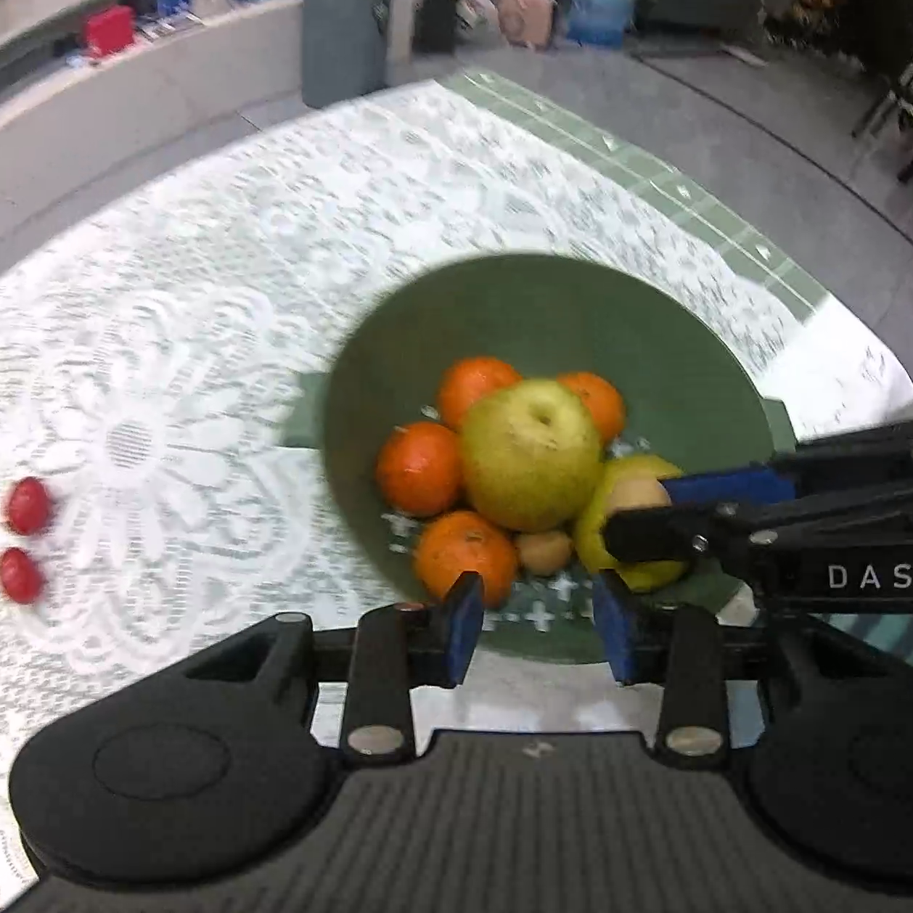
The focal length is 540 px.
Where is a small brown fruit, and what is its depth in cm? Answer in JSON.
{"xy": [543, 554], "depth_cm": 24.6}
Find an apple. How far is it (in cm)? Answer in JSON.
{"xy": [532, 445], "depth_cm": 21.0}
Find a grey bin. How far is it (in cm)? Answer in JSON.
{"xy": [346, 6], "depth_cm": 94.4}
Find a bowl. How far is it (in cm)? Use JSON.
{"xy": [552, 315], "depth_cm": 28.9}
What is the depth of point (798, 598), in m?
0.114
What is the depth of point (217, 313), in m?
0.308
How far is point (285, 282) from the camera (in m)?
0.330
